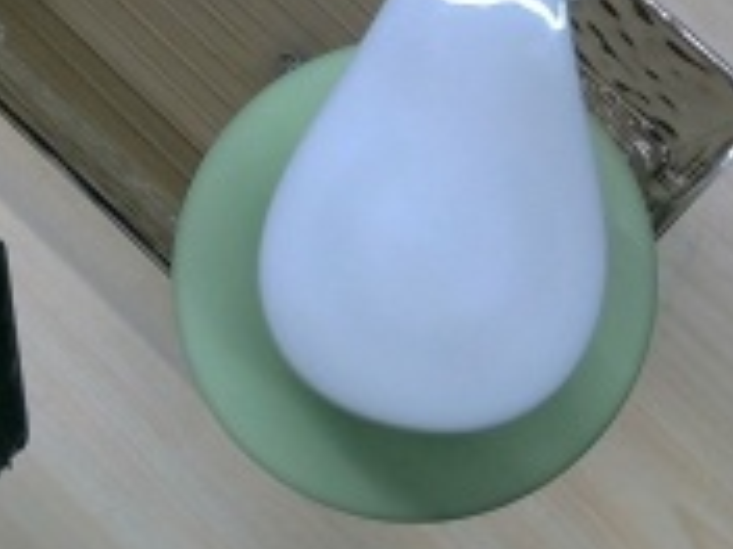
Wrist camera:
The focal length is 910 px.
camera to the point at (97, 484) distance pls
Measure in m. 0.333 m
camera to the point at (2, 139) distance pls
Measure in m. 0.339 m
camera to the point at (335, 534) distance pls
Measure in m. 0.330 m
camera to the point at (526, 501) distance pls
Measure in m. 0.328 m
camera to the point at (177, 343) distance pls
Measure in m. 0.334 m
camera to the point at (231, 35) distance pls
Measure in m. 0.337 m
